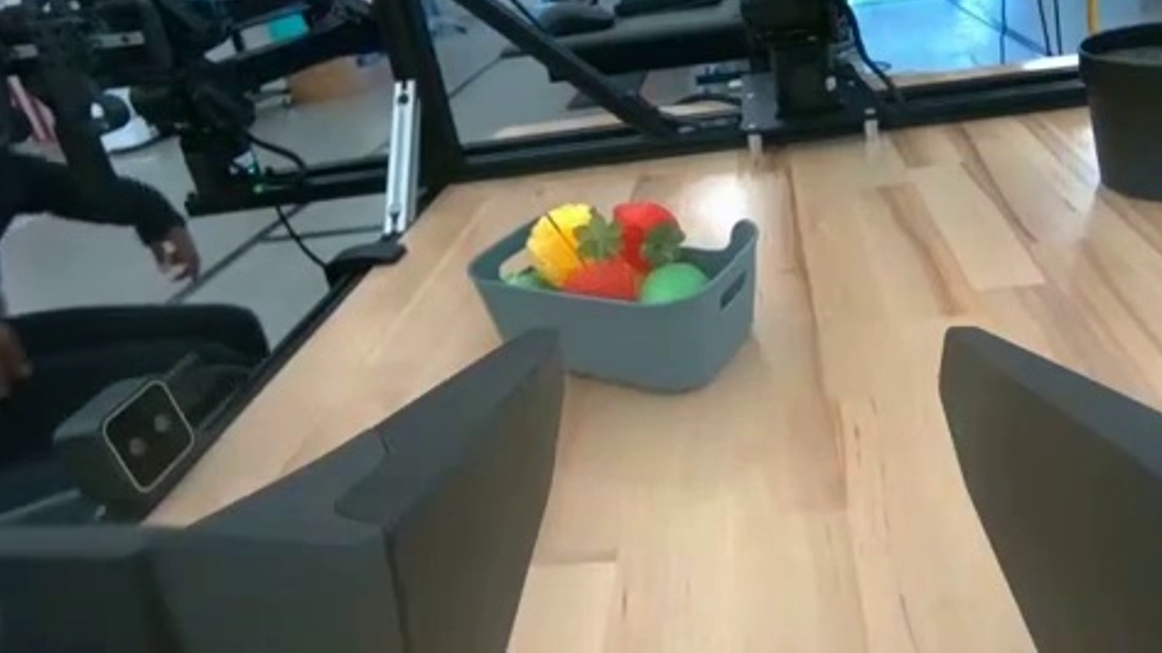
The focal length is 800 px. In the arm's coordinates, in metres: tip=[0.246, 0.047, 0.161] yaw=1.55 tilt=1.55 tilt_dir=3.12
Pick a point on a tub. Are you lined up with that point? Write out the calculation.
Tub: pixel (635, 315)
Going straight down, the gripper lands: below the picture
Error right in the picture ≈ -0.058 m
Error up in the picture ≈ 0.246 m
Picture right, in the arm's axes = (cos(yaw), sin(yaw)) = (cos(1.55), sin(1.55)) = (0.021, 1.000)
Picture up, in the arm's axes = (-sin(yaw), cos(yaw)) = (-1.000, 0.021)
Move = error right * picture right + error up * picture up = -0.058 * (0.021, 1.000) + 0.246 * (-1.000, 0.021) = (-0.247, -0.053) m
Goal = tip + move = (0.246, 0.047) + (-0.247, -0.053) = (-0.001, -0.006) m
Length of the move = sqrt((-0.247)^2 + (-0.053)^2) = 0.253 m
Lined up (within 0.02 m)? 0.253 >= 0.02, so no
